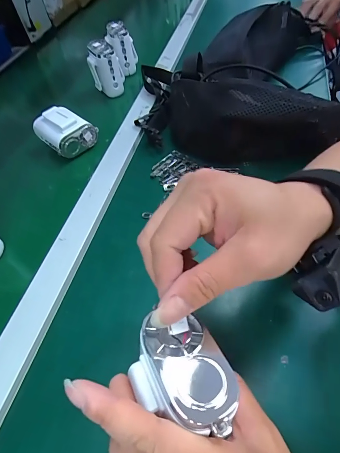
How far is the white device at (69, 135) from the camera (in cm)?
46.2
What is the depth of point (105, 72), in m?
0.54
